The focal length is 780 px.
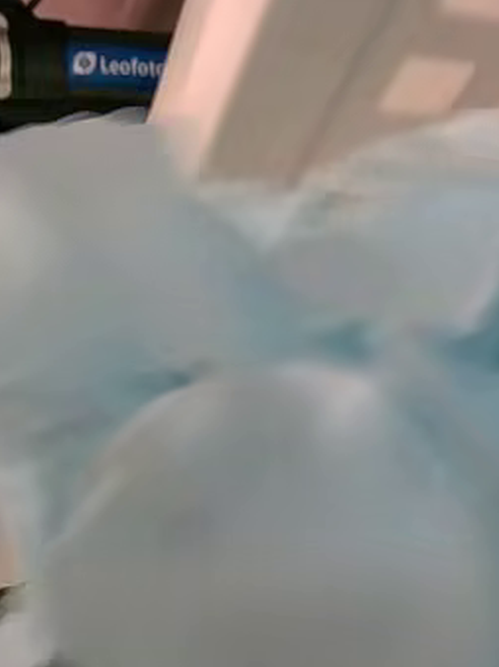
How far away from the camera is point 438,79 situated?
17.0 centimetres

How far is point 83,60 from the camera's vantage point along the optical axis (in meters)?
0.47

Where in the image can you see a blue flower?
(334, 565)

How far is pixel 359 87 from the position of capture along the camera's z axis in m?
0.17

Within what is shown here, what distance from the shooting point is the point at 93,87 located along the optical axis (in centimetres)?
47.9

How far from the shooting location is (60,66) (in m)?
0.47

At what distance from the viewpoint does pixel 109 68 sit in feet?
1.56

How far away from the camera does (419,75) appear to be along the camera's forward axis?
0.17 meters
